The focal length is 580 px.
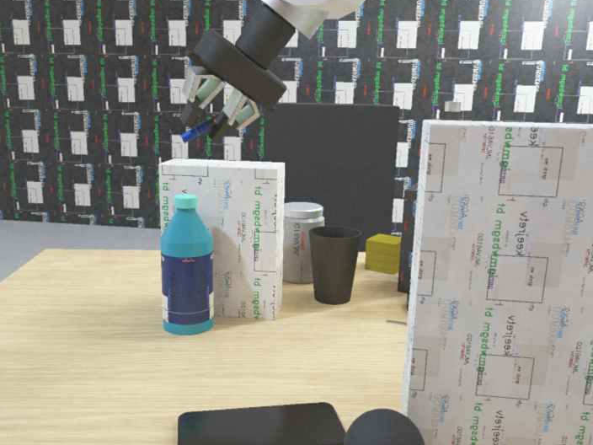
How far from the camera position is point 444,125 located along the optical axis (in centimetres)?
44.3

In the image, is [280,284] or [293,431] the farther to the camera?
[280,284]

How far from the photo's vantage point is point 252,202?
2.562 feet

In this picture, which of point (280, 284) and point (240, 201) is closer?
point (240, 201)

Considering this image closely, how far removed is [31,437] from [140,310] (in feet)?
1.045

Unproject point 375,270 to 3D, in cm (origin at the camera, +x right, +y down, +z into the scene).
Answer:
(14.3, 8.6, 105.0)

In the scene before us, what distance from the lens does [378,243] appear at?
1.037 metres

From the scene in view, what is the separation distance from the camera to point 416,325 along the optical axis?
18.91 inches

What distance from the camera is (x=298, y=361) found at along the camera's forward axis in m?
0.692

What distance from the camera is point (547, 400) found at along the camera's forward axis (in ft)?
1.580

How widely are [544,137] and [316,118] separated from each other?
1556mm

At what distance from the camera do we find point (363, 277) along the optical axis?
1.014 m

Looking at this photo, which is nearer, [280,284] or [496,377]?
[496,377]

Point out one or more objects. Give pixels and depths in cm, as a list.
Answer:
- cup [333,262]: 85.7 cm
- jar [299,240]: 94.5 cm
- block [382,254]: 103.6 cm
- phone [259,432]: 53.2 cm

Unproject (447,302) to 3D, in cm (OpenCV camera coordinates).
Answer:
(12.3, 6.6, 47.3)

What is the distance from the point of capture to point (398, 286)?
3.096 ft

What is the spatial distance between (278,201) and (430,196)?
1.173 feet

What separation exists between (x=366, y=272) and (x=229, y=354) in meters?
0.402
